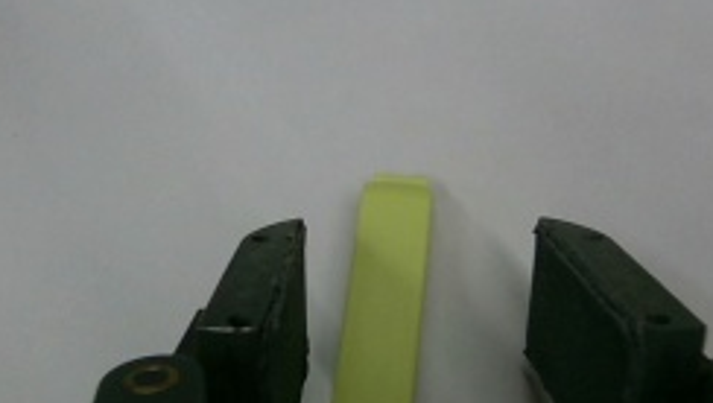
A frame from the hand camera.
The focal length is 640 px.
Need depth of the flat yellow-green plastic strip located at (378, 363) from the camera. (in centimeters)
10.2 cm
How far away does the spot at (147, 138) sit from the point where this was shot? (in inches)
5.3 in
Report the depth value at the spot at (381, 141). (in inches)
5.1 in
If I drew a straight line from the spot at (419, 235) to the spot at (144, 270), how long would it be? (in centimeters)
5.4 cm
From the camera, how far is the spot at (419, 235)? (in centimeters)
11.1 cm
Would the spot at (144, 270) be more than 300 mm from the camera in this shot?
no
